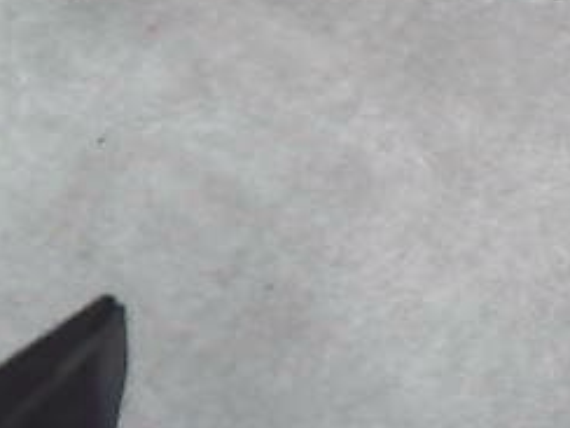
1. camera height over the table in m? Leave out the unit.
0.328
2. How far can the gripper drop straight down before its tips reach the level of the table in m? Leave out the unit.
0.210
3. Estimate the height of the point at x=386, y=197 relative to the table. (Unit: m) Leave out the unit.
0.000
